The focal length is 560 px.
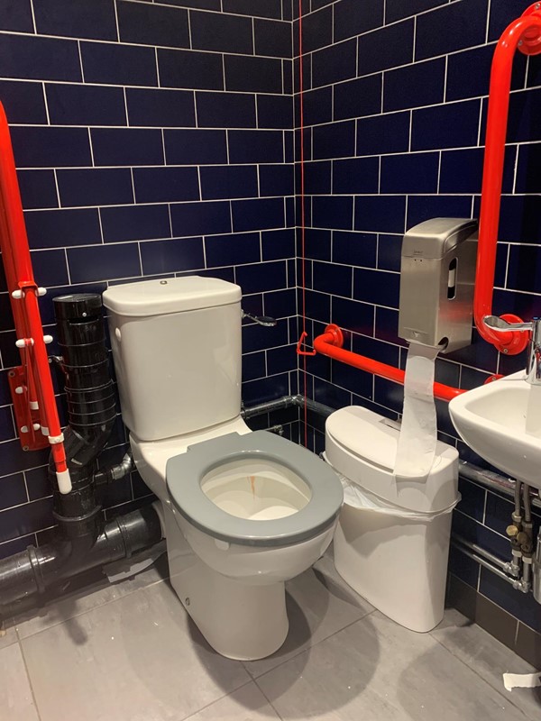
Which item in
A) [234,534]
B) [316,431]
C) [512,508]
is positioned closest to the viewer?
[234,534]

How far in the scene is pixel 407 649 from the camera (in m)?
1.54

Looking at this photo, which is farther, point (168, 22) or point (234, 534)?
point (168, 22)

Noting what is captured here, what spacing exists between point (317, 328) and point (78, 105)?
1031 millimetres

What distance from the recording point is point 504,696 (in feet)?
4.56

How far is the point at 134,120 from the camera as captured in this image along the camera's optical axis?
64.1 inches

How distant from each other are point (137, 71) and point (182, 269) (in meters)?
0.58

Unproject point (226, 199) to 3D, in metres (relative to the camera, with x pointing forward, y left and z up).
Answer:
(1.84, 0.14, 0.53)

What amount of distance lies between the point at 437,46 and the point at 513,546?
126cm

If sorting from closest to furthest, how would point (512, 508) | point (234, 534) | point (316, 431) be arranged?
point (234, 534)
point (512, 508)
point (316, 431)

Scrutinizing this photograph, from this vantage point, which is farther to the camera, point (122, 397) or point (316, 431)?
point (316, 431)

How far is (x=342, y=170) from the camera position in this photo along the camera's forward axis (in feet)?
5.76

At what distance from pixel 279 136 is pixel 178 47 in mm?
421

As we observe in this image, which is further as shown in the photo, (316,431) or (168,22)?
(316,431)

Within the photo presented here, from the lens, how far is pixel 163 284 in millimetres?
1673

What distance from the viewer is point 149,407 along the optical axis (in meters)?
1.62

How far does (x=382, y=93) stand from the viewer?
5.14 ft

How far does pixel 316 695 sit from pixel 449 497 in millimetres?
605

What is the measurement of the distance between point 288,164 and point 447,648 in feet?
5.18

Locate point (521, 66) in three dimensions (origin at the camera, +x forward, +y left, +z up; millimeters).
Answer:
(1220, -548, 642)

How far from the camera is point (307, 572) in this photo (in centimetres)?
185

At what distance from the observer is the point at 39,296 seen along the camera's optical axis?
4.92 ft

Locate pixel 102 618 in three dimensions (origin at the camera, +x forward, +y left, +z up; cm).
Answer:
(168, 51, -78)
